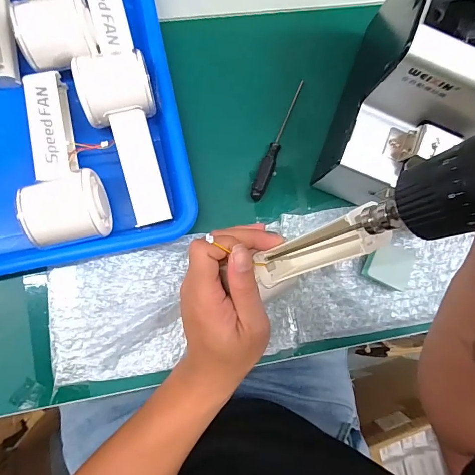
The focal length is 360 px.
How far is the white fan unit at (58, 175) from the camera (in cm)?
31.4
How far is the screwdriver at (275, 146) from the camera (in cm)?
36.1
